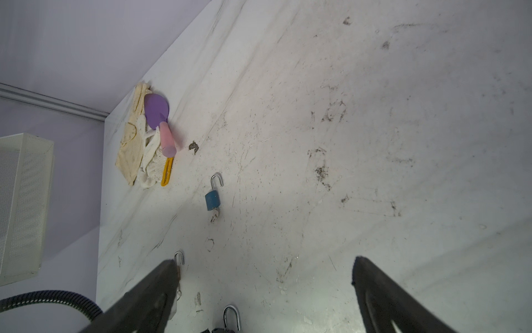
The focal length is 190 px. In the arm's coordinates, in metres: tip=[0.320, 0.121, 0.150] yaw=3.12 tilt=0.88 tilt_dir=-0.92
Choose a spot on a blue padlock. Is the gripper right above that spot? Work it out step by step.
Blue padlock: at (212, 200)
Going straight down, the gripper lands at: (336, 230)
Offset right in the picture ≈ -0.187 m
Offset up in the picture ≈ 0.030 m
Picture right, in the arm's axes = (cos(yaw), sin(yaw)) = (cos(3.12), sin(3.12)) = (-1.000, 0.022)
Picture up, in the arm's axes = (-sin(yaw), cos(yaw)) = (-0.022, -1.000)
Move = offset right * picture right + offset up * picture up = -0.187 * (-1.000, 0.022) + 0.030 * (-0.022, -1.000) = (0.186, -0.034) m
Goal = tip + move = (0.320, 0.121) + (0.186, -0.034) = (0.506, 0.087) m
Distance to move = sqrt(0.186^2 + (-0.034)^2) = 0.189 m
Lined up (within 0.02 m)? 0.189 >= 0.02, so no
